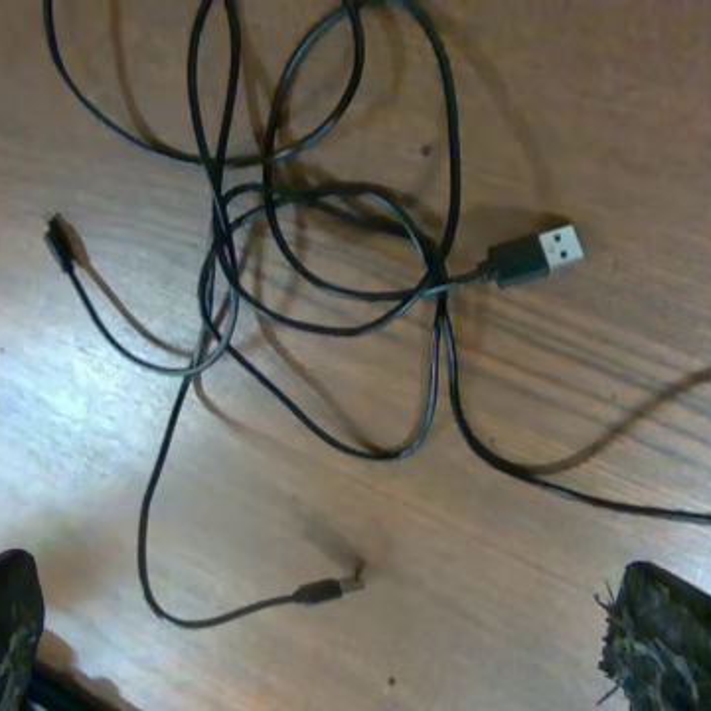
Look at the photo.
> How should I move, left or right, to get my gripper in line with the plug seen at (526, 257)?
right
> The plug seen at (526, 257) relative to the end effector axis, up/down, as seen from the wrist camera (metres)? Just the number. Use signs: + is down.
-0.010
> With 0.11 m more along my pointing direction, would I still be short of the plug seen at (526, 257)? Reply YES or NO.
YES.
